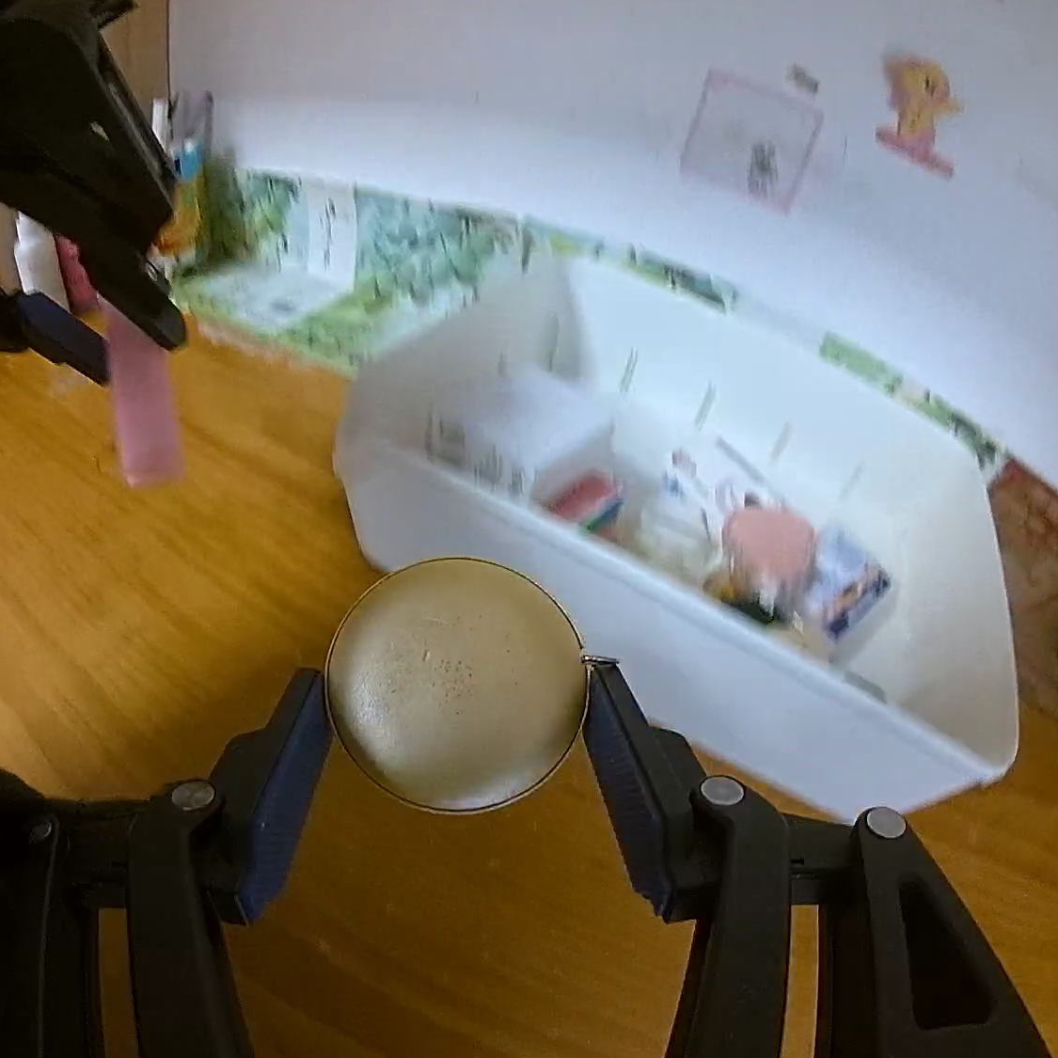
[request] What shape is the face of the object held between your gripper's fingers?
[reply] Round
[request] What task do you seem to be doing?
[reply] Putting small items into a bin
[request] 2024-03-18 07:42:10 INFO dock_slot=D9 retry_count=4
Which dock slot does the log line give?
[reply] D9
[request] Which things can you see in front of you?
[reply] A white bin with small items in it, a round gold-beige object, a pink object, another gripper, a wooden surface and a white wall with stickers.
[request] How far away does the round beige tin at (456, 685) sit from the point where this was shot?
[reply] Somewhere near 0.109 metres.
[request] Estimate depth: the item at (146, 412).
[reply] Looks like 0.175 metres.
